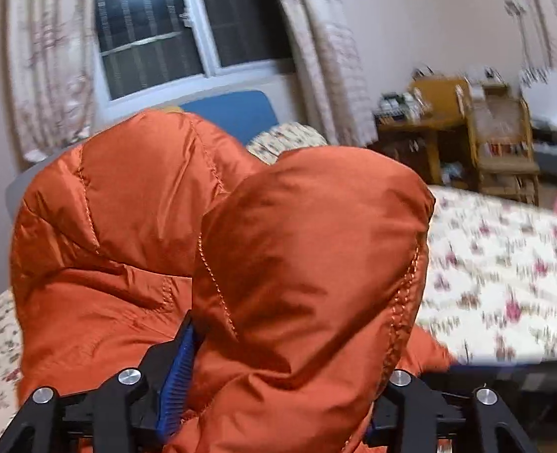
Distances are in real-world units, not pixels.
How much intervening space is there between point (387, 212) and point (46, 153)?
4.523 ft

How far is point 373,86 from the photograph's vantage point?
1.850 meters

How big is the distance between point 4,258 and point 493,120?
2904 millimetres

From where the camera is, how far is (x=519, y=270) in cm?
28.5

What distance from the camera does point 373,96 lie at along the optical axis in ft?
6.129

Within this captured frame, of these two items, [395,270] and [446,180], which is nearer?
[395,270]

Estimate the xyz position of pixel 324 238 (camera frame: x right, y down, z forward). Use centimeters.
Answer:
(1.2, 0.3, 7.9)

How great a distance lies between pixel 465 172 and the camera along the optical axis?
61.31 inches

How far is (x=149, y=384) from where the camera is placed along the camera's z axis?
0.243ft

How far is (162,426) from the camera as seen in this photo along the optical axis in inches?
2.41

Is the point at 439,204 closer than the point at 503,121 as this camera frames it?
Yes

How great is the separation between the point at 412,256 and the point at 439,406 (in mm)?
45

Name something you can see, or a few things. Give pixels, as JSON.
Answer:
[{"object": "orange puffer jacket", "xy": [178, 230]}, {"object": "curtained window", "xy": [168, 12]}]

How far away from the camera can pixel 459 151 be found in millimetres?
1561

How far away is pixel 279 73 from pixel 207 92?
1.410 ft

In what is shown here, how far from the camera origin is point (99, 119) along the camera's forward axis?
1171 millimetres

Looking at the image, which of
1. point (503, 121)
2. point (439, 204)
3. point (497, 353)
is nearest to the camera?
point (497, 353)

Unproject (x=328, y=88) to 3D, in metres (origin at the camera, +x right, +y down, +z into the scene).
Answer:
(0.256, -0.700, 1.436)
